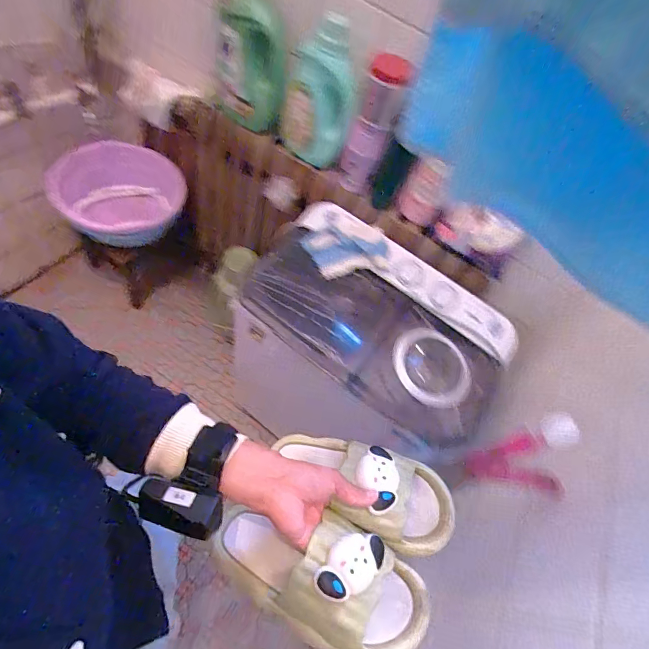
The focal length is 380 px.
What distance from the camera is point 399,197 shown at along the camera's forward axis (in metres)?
0.904

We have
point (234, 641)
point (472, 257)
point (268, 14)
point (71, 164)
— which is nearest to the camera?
point (268, 14)

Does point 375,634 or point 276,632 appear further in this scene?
point 276,632

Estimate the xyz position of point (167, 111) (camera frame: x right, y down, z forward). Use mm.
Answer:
(-426, -577, 1033)

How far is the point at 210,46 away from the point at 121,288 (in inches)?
33.57

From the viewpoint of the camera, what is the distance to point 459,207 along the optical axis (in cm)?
81.1

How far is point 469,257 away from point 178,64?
33.76 inches

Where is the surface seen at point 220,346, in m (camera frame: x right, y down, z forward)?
(-0.393, 0.083, 1.441)

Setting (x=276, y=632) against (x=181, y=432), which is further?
(x=276, y=632)

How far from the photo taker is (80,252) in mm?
1296

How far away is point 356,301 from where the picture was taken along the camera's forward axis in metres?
0.836

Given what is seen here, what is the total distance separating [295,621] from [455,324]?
65.3 cm

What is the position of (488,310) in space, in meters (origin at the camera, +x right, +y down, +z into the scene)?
(0.384, -0.034, 0.889)

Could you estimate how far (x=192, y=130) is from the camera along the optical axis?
1043mm

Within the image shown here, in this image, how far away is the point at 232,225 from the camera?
1.164 meters

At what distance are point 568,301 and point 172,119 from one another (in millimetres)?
1115

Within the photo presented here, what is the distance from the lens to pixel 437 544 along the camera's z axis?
1.290 ft

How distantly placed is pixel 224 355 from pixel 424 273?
2.825 ft

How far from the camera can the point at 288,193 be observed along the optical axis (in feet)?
3.234

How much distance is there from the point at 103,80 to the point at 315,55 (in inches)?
24.65

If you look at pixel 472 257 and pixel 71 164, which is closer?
pixel 472 257

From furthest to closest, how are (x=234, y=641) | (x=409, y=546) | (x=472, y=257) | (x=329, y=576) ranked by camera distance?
(x=234, y=641) → (x=472, y=257) → (x=409, y=546) → (x=329, y=576)

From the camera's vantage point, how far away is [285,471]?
35.5cm
